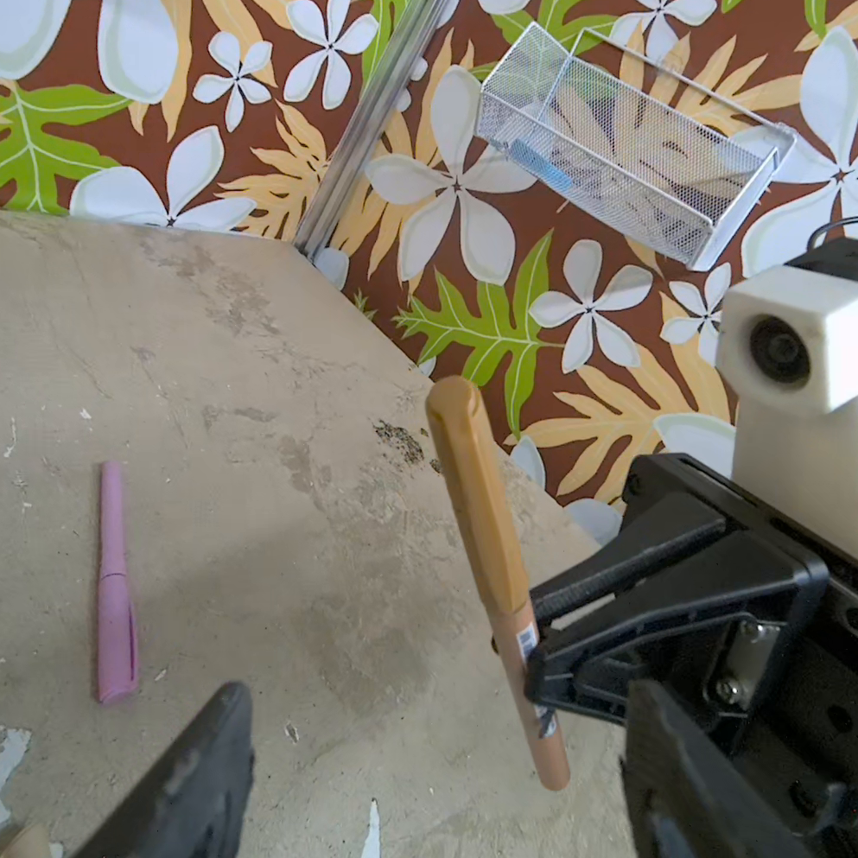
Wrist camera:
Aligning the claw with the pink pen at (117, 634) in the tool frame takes 14.8 cm to the left and 12.9 cm down.
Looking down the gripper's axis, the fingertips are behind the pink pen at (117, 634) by 13.5 cm.
